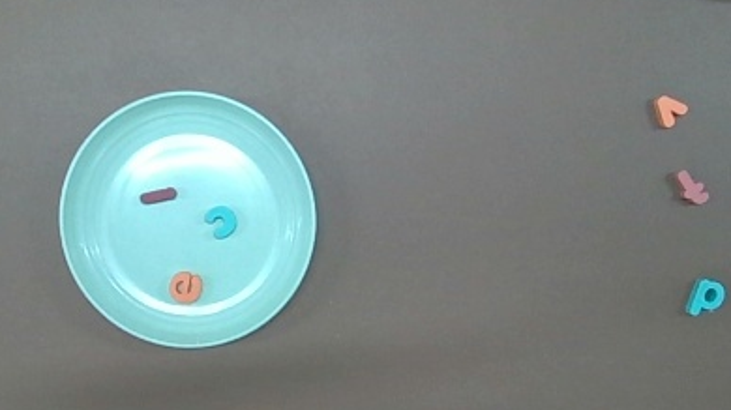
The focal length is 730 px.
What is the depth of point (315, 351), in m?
0.604
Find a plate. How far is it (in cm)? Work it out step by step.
Position in the image: (188, 201)
Opposite edges: (59, 219), (315, 219)
Size in pixels = 315 - 59 = 256 px
True size ~ 19.8 cm
Distance = focal length * true size / size in pixels = 730 * 19.8 / 256 = 56.5 cm
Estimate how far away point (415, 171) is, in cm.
58.7
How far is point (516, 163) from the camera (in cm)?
58.9
